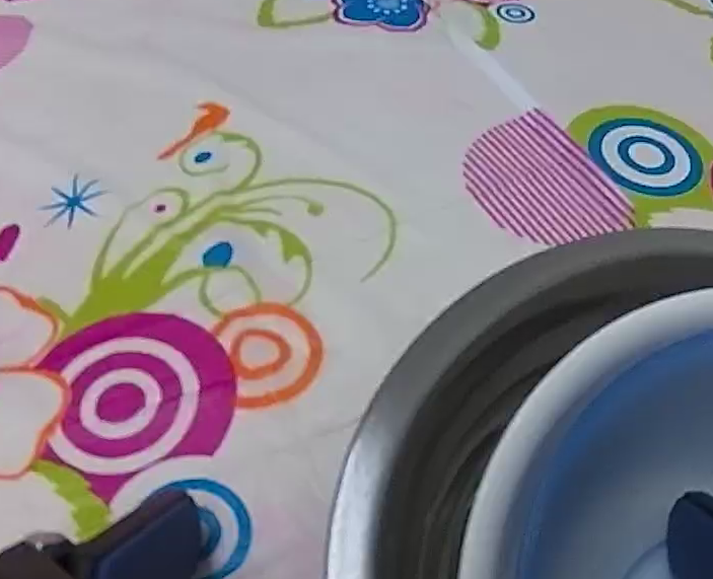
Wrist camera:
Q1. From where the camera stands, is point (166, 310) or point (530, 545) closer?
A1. point (530, 545)

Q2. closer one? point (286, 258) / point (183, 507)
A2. point (183, 507)

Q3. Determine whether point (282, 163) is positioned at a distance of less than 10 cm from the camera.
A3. No

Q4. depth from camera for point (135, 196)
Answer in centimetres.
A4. 22.0

